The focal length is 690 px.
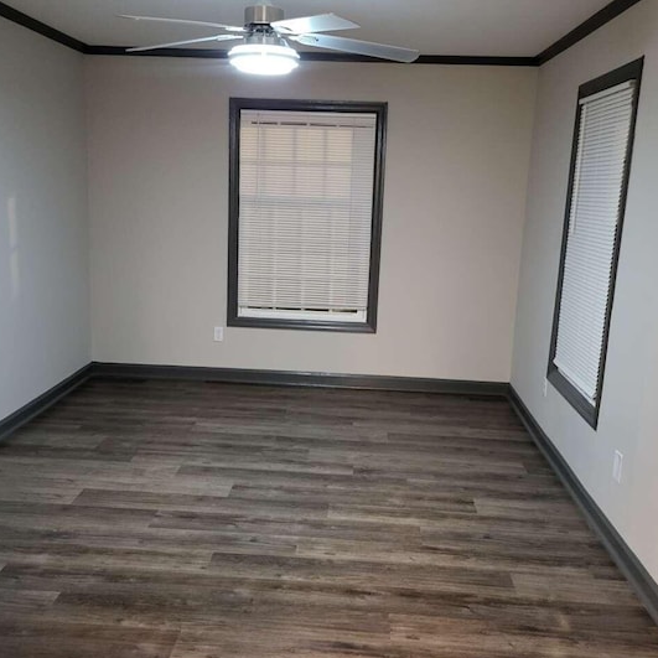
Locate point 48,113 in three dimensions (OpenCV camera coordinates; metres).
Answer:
(-1.81, -1.40, 4.40)

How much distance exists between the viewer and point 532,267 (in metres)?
4.75

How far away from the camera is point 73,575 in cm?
268

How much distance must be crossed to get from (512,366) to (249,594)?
3.17 meters

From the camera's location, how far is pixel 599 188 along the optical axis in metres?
3.50

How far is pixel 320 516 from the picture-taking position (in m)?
3.26

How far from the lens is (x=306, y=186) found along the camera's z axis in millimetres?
5096

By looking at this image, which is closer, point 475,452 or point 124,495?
point 124,495

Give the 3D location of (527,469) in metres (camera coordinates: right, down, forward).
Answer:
(1.12, 0.79, 3.93)

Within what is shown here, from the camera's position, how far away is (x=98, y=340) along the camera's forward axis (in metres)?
5.36

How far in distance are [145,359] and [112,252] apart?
0.87m

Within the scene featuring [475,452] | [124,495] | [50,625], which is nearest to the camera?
[50,625]

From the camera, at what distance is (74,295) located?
4976 millimetres

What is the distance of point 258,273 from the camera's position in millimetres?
5237

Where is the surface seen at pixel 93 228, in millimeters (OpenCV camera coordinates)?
(-1786, -761, 5168)

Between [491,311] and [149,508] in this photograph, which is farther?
[491,311]

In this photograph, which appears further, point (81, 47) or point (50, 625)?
point (81, 47)

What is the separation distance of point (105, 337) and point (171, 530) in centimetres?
266

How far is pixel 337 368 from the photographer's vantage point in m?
5.34

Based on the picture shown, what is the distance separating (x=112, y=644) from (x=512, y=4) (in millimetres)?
3324

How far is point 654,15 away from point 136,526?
10.3ft

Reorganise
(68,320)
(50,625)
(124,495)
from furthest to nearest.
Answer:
1. (68,320)
2. (124,495)
3. (50,625)

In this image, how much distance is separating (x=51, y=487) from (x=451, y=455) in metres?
2.23
